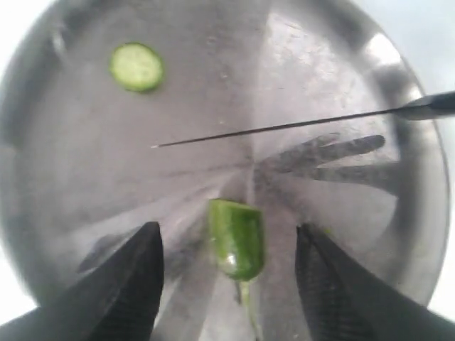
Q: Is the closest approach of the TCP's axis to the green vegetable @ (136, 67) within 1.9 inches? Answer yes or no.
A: No.
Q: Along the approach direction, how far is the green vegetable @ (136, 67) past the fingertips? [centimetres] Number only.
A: 8.9
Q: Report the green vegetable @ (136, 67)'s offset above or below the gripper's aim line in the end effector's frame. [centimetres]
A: up by 5.0
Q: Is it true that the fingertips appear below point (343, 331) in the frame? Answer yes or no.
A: No.
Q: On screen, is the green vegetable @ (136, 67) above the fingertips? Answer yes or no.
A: Yes.
